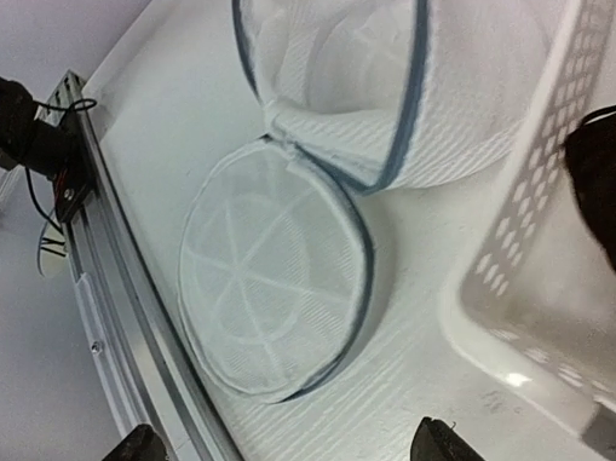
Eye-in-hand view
> camera to the spot at pixel (x=323, y=243) distance pls
256 millimetres, roughly.
> Can you measure the spot at pixel (x=5, y=65) to the spot at pixel (x=114, y=214)?
Somewhere around 388 millimetres.
> From the camera's point of view, how much farther is the spot at pixel (x=104, y=188) than the spot at pixel (x=403, y=330)?
Around 190 millimetres deeper.
